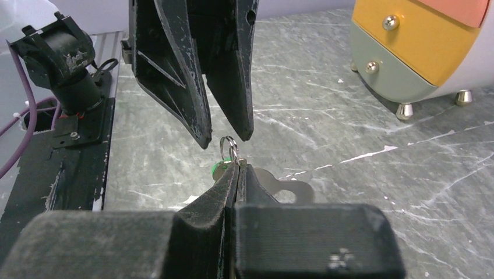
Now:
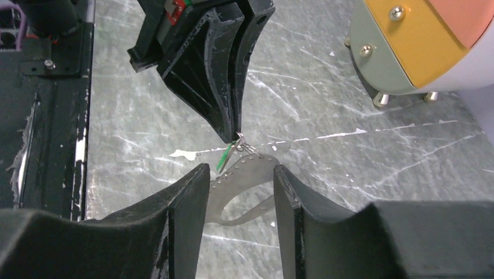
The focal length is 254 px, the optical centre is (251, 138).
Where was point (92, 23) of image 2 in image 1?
[114, 98]
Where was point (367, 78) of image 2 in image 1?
[382, 94]
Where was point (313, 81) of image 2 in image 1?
[325, 108]
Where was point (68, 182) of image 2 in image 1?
hidden
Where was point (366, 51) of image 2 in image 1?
[372, 67]
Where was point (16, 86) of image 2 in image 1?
[46, 159]
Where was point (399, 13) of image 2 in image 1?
[392, 21]
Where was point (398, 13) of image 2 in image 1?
[392, 22]
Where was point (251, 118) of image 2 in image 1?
[265, 153]
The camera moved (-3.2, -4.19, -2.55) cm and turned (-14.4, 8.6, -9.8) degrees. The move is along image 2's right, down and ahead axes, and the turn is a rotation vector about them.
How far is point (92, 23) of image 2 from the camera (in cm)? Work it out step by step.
Match in image 1: (114, 98)
Lens distortion: small
Without the rotation = (114, 98) rotated by (14.4, -8.6, 9.8) degrees = (61, -12)
Disparity in y = -12 - 23 = -35 px
Pixels from centre = -12 - 138 = -150 px
Depth = (focal length × move down - pixels from centre × move ahead) / disparity = (254 × (-4.19) - (-150) × (-2.55)) / (-35) = (-1064.26 - 382.5) / (-35) = -1446.76 / (-35) = 41.3 cm
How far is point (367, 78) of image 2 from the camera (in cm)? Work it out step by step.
Match in image 1: (382, 94)
Lens distortion: small
Without the rotation = (382, 94) rotated by (14.4, -8.6, 9.8) degrees = (354, 50)
Disparity in y = 50 - 78 = -28 px
Pixels from centre = 50 - 138 = -88 px
Depth = (focal length × move down - pixels from centre × move ahead) / disparity = (254 × (-4.19) - (-88) × (-2.55)) / (-28) = (-1064.26 - 224.4) / (-28) = -1288.66 / (-28) = 46.0 cm
